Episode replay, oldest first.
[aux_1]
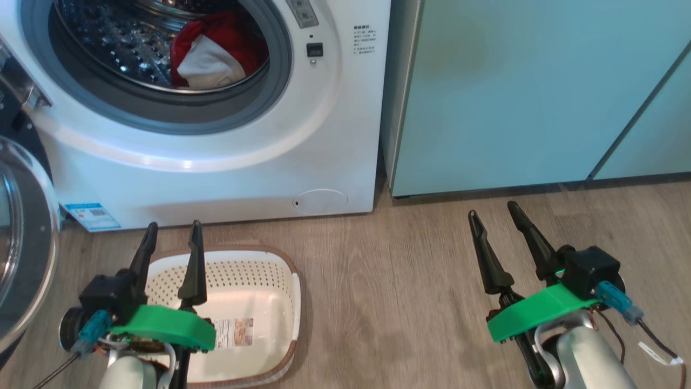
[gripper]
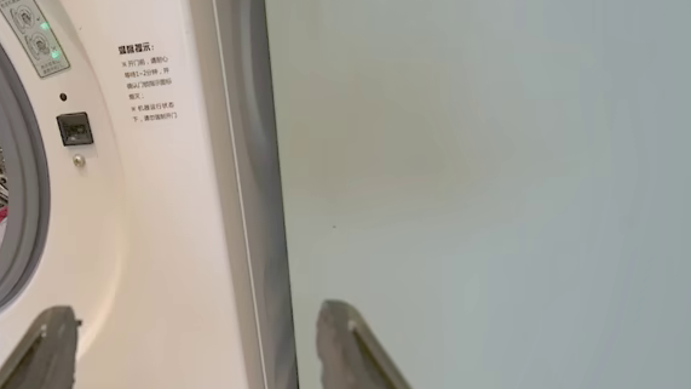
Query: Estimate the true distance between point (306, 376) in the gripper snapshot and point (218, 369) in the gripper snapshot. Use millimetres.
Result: 67 mm
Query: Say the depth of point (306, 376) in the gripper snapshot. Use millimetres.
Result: 448 mm
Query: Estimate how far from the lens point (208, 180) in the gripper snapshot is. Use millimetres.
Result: 369 mm
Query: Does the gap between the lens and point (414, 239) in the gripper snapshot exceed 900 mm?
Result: Nope
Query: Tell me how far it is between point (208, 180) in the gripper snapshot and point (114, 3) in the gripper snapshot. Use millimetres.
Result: 120 mm
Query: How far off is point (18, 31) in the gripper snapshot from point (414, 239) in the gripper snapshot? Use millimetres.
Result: 287 mm
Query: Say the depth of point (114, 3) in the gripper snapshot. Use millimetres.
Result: 321 mm
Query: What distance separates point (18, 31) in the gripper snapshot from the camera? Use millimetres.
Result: 344 mm
